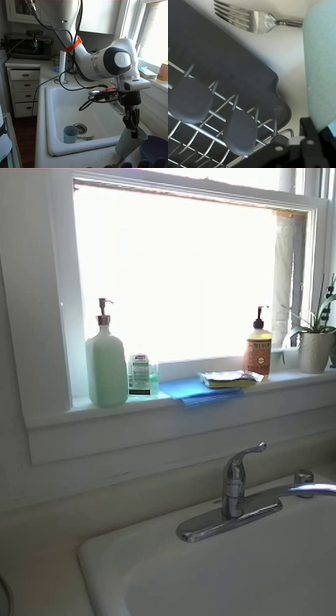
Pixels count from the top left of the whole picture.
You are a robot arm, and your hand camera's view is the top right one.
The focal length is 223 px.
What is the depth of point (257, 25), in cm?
25.9
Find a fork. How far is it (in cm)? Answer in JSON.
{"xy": [261, 22], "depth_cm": 25.8}
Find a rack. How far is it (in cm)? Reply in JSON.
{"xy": [223, 64], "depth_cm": 29.4}
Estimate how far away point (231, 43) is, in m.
0.28
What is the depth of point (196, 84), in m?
0.23
